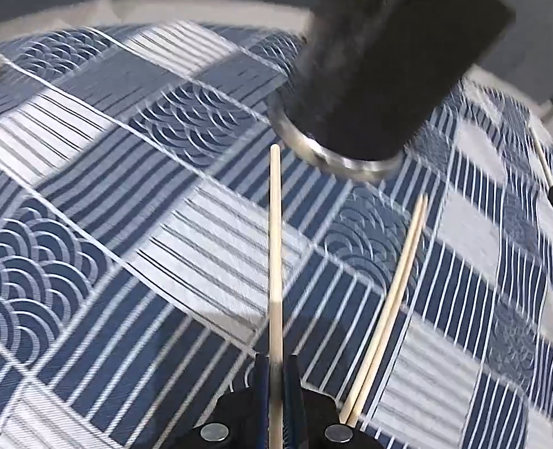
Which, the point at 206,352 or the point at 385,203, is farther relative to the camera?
the point at 385,203

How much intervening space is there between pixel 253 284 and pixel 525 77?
768mm

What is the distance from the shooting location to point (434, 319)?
0.691 feet

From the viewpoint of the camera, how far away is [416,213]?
254 millimetres

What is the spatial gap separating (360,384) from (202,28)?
336mm

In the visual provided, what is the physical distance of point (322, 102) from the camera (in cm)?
21.6

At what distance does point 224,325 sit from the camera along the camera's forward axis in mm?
166

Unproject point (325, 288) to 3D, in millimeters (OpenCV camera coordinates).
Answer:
(28, 37, 195)

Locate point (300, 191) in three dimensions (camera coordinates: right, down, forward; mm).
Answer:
(16, -22, 227)

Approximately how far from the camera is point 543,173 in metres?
0.438

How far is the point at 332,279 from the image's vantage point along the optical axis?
0.656 ft

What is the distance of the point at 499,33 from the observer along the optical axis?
153mm

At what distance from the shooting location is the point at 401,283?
0.701ft

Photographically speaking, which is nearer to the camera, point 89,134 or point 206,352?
point 206,352

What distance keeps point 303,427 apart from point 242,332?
10.0 cm

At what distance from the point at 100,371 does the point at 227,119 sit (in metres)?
0.185

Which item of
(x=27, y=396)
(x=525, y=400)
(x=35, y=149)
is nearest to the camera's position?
(x=27, y=396)

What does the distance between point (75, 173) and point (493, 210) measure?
36.5 centimetres

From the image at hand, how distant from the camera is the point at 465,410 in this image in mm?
182

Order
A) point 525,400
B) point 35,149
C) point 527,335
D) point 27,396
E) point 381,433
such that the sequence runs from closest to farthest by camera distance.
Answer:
point 27,396 < point 381,433 < point 35,149 < point 525,400 < point 527,335

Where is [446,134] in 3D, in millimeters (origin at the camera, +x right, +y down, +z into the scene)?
(188, -106, 346)

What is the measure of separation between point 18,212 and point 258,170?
152mm

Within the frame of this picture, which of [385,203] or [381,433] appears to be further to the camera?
[385,203]
